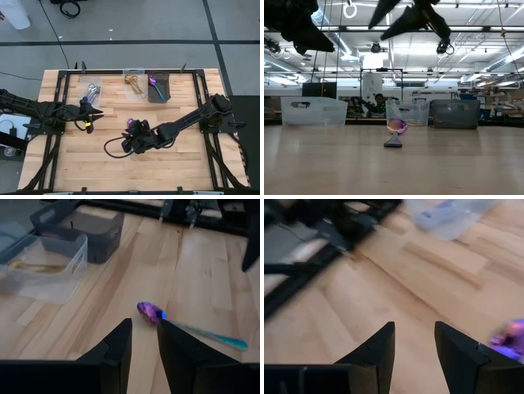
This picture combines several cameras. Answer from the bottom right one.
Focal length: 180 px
The forward offset of the iridescent purple spoon bowl at 514,336 from the gripper's fingertips along the approach axis is 3.5 inches.
To line the gripper up with the iridescent purple spoon bowl at 514,336, it should move 5.1 inches right and 2.6 inches down.
